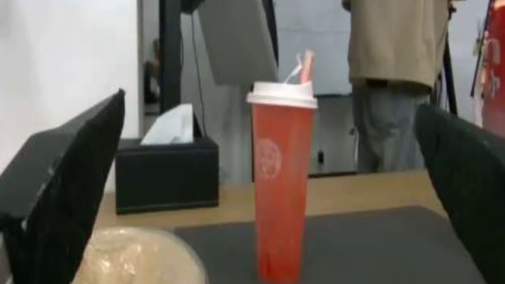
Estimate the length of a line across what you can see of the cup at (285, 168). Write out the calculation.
Physical span ≈ 6.8 cm
Edge pixels: (254, 171), (309, 167)
Apparent span = √((309 - 254)² + (171 - 167)²) = 55 px
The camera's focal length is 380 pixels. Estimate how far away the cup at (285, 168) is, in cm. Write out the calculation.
Depth = focal length · physical span / apparent span = 380 · 6.8 / 55 = 47.0 cm
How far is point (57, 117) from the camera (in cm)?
81.4
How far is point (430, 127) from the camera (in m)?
0.116
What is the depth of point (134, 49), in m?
0.842
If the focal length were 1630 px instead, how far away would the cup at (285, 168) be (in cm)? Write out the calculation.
Depth = focal length · physical span / apparent span = 1630 · 6.8 / 55 = 201.5 cm
